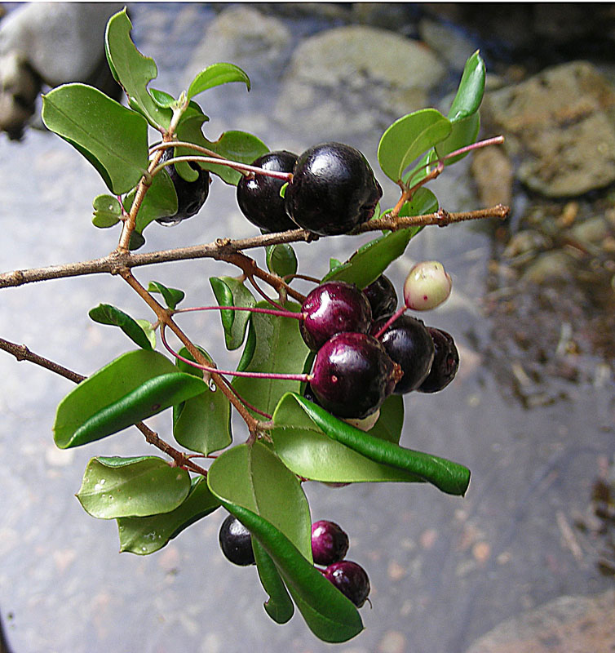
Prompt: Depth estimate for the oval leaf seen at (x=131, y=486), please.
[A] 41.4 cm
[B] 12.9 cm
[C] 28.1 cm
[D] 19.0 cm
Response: [B] 12.9 cm

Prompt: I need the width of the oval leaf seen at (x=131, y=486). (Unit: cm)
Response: 0.7 cm

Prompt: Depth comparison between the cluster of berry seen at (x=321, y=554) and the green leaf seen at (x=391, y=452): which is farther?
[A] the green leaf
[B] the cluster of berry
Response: [B] the cluster of berry

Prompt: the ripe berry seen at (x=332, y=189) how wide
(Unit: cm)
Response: 1.1 cm

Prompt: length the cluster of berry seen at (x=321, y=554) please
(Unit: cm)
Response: 2.1 cm

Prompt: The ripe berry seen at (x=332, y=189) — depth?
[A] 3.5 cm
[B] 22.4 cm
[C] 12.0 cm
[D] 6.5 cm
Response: [C] 12.0 cm

